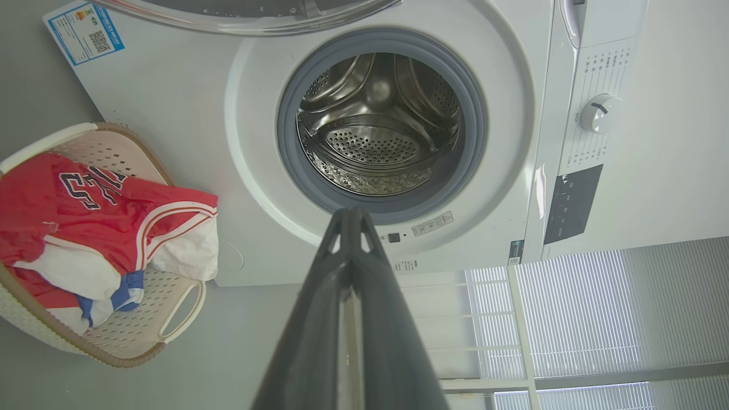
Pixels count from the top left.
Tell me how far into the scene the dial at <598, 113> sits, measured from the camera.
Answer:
0.397 meters.
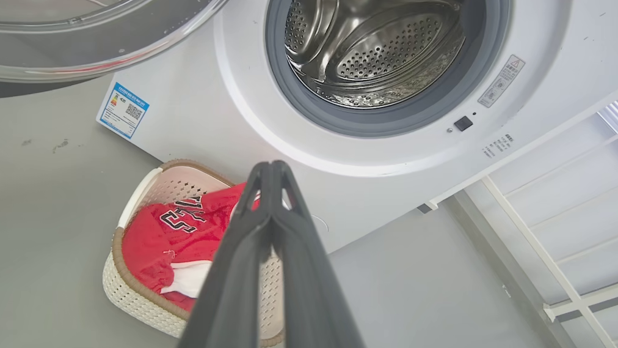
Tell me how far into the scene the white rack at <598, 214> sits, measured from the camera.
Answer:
1.651 meters.
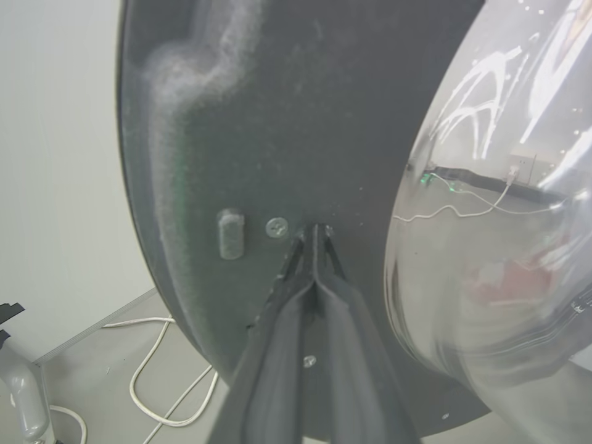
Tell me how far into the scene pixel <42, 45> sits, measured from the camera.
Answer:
0.491 meters.
